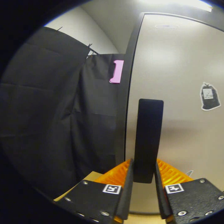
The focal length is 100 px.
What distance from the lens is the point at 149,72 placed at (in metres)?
0.126

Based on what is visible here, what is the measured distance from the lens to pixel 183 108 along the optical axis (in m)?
0.112

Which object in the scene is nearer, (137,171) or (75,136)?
(137,171)

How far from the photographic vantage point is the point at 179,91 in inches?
4.43

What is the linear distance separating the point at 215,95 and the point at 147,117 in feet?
0.376

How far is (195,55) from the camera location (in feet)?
0.317

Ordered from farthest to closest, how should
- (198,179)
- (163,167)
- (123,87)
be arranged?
(123,87)
(163,167)
(198,179)

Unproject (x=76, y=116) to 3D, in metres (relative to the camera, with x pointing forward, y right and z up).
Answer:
(0.943, -0.344, -0.041)

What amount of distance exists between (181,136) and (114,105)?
0.783 meters

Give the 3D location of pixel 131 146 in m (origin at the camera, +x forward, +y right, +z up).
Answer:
(0.136, 0.024, -0.056)

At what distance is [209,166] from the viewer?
0.089 metres

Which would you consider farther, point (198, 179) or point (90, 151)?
point (90, 151)

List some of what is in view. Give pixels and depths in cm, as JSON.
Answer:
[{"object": "black upright bar handle", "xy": [148, 134], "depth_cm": 11.0}, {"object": "black-and-white sticker", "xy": [210, 96], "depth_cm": 9.4}, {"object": "pale cabinet door", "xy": [192, 93], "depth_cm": 10.5}]

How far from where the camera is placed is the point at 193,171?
0.332 ft

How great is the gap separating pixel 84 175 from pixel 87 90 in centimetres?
95.0

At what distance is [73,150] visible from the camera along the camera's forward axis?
2.960 feet

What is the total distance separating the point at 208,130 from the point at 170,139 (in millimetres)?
65

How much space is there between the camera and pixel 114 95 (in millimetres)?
915
